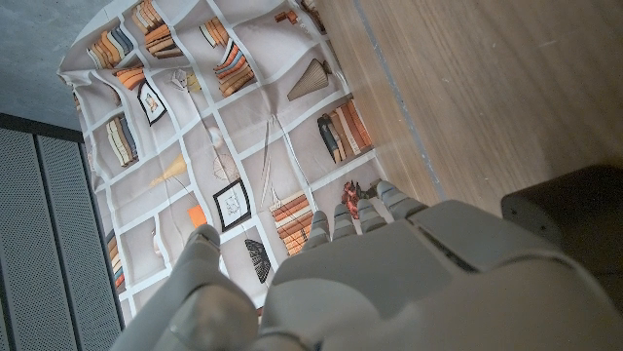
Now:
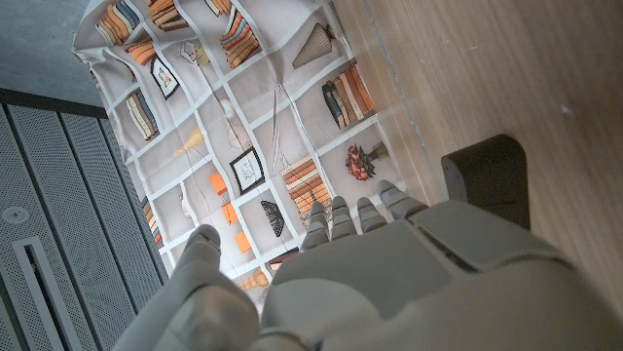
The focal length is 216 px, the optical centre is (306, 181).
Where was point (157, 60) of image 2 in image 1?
[145, 85]
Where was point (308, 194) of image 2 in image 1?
[298, 233]
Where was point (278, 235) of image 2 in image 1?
[263, 281]
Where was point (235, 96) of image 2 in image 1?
[224, 124]
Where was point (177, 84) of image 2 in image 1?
[164, 110]
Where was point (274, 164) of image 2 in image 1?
[263, 198]
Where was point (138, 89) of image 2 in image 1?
[122, 113]
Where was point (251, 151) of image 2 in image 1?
[238, 183]
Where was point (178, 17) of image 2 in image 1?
[173, 45]
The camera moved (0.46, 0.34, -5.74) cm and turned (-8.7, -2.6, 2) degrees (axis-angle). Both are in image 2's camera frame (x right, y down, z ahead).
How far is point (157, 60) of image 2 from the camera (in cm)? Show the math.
Same point in image 1: (145, 85)
Lens distortion: small, but non-square pixels can throw off triangulation
Depth ≈ 70.8 cm
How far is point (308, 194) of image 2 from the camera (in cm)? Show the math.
Same point in image 1: (298, 233)
Lens distortion: small
With the camera's turn undone = (298, 233) rotated by (8.7, 2.6, -2) degrees = (309, 199)
Disparity in y = 199 - 194 = 5 px, too small to triangulate
Depth ≈ 63.8 cm
